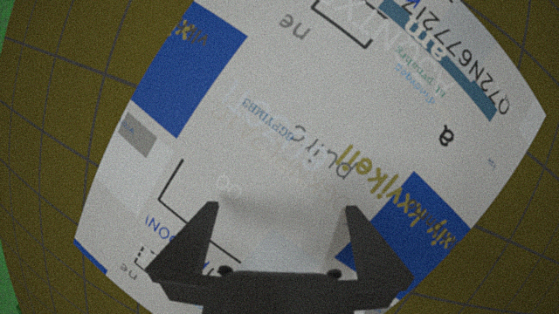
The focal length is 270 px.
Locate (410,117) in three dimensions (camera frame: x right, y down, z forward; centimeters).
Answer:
(6.7, -2.0, 12.3)

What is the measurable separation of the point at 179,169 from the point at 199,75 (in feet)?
0.172

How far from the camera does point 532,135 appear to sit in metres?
0.116

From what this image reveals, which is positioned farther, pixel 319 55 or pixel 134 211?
pixel 134 211

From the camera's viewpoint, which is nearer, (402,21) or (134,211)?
(402,21)

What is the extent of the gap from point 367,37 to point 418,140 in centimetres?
5.9

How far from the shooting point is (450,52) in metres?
0.114

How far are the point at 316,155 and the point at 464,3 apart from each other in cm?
12.4

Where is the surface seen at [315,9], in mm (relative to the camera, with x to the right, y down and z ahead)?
(18, -73, 117)

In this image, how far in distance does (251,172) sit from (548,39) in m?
0.219

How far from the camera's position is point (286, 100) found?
5.03 inches

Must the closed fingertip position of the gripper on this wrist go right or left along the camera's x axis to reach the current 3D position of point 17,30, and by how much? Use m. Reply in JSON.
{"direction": "left", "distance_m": 0.231}

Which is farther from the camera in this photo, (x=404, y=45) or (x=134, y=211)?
(x=134, y=211)

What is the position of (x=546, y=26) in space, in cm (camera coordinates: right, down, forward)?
(18.2, -8.9, 9.9)

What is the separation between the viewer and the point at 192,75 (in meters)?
0.129

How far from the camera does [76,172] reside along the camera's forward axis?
0.489 ft

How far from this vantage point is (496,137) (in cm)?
12.0

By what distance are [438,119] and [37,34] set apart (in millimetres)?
284

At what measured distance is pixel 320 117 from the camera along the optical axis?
0.420 feet

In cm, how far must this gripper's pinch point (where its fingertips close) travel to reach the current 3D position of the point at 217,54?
8.4

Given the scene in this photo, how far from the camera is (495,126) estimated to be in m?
0.119

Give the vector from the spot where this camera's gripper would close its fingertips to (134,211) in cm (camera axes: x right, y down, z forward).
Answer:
(-9.3, 0.9, 1.6)

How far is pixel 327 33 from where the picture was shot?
119 mm
